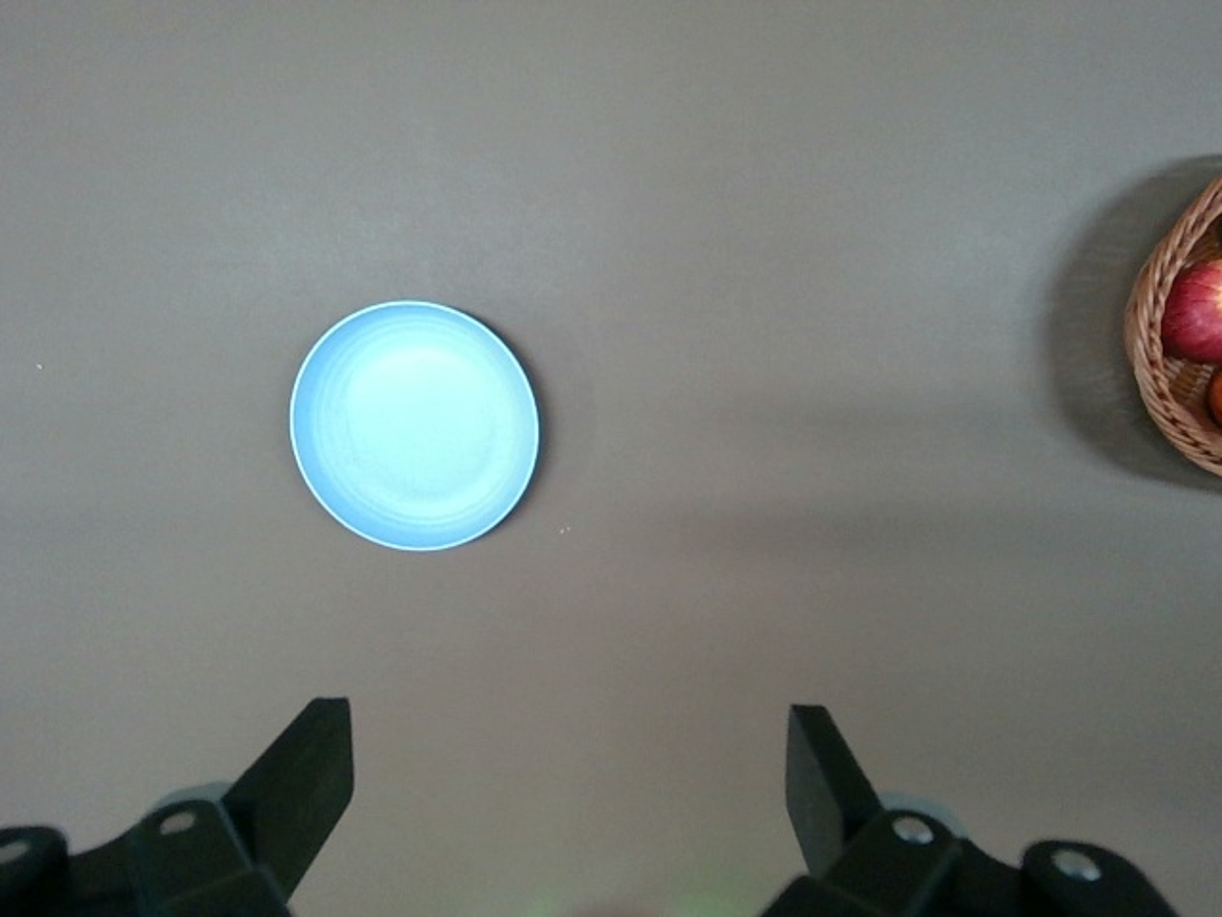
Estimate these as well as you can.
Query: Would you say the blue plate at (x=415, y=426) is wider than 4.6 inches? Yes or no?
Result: Yes
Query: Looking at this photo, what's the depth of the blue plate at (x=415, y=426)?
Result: The blue plate at (x=415, y=426) sits about 0.602 metres away.
